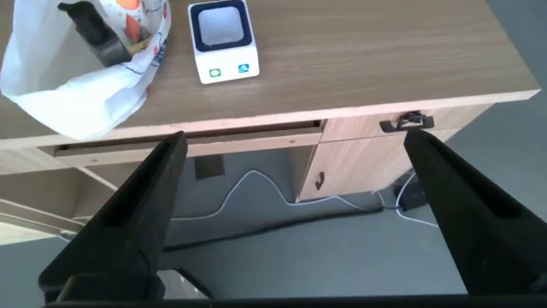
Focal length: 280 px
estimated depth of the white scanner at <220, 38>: 16.8 in
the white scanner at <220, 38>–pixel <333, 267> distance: 36.0 in
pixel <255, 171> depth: 46.2 in
